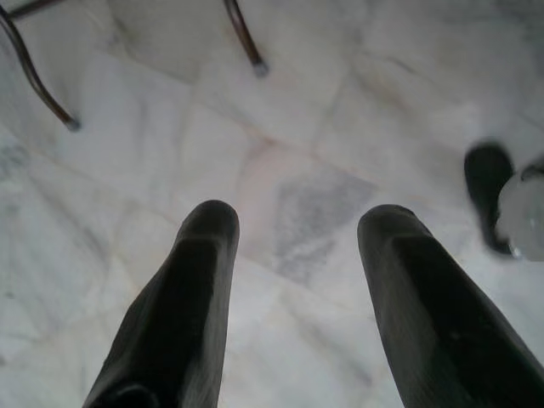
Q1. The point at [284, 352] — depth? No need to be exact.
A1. Estimated at 30 in.

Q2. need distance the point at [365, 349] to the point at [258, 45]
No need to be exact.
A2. About 25 in, straight-line.

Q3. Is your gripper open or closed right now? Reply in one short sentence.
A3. My gripper is open.

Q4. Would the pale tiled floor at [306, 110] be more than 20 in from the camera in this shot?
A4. Yes

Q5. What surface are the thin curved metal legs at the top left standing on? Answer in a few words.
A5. the marble-look floor

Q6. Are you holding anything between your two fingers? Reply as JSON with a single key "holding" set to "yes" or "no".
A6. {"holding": "no"}

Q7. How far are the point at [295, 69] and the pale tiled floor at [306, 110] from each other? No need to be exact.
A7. Straight line: 3 in.

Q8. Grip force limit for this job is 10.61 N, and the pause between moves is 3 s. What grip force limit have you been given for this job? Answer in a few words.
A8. 10.61 N

